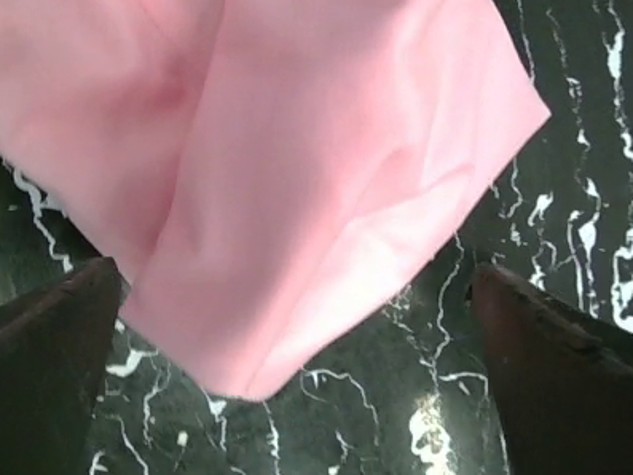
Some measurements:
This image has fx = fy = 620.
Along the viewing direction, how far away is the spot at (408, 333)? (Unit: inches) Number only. 13.4
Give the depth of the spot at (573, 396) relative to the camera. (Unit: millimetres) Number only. 92
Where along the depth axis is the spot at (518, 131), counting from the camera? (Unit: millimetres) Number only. 305
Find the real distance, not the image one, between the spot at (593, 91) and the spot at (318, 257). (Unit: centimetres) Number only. 25.5
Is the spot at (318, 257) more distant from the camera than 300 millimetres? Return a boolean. False
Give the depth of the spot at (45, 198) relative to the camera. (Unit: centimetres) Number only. 24.0
